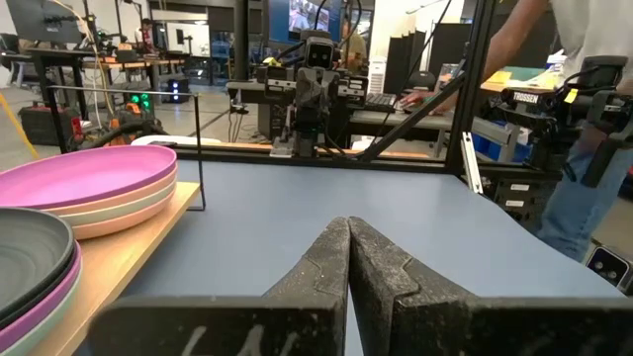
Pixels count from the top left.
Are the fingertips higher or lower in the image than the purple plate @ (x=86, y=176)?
The fingertips are lower in the image.

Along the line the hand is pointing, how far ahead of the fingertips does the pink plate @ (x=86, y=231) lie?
17.3 centimetres from the fingertips.

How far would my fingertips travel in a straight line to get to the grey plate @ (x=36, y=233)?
approx 26.6 centimetres

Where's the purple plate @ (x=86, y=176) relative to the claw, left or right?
My answer: left.

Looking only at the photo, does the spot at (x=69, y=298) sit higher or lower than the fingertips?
In the photo, the spot at (x=69, y=298) appears lower than the fingertips.

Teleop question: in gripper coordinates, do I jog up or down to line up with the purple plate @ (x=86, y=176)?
Shift down.

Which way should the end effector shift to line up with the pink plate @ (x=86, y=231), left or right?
left

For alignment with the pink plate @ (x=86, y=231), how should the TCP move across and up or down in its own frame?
You'd move 23.5 centimetres left and 9.6 centimetres down.

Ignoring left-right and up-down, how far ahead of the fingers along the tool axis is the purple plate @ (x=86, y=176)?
I'd say 30.0 centimetres.

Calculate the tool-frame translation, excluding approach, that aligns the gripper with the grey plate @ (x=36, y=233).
Go 22.9 centimetres left and 6.7 centimetres down.

